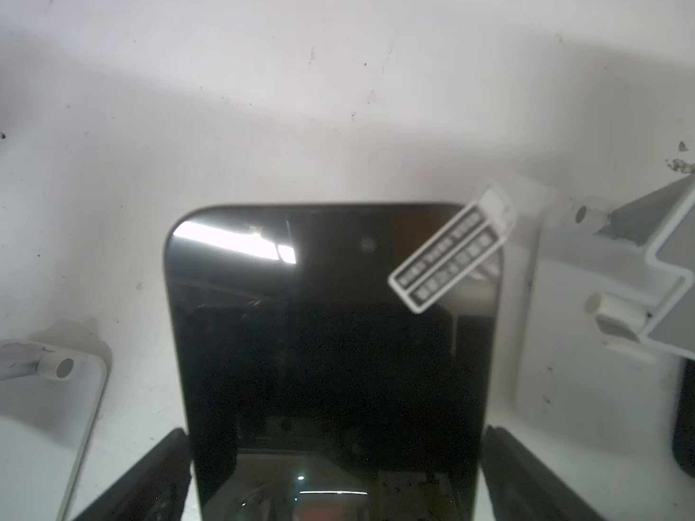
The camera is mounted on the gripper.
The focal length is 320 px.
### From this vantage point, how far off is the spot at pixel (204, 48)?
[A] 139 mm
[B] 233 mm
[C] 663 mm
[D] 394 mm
[B] 233 mm

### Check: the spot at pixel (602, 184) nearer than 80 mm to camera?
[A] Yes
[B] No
[B] No

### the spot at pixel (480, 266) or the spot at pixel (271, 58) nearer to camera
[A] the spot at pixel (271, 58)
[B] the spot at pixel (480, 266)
[B] the spot at pixel (480, 266)

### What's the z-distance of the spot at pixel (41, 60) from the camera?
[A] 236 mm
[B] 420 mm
[A] 236 mm

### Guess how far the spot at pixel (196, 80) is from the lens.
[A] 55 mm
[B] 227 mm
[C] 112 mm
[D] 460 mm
[B] 227 mm

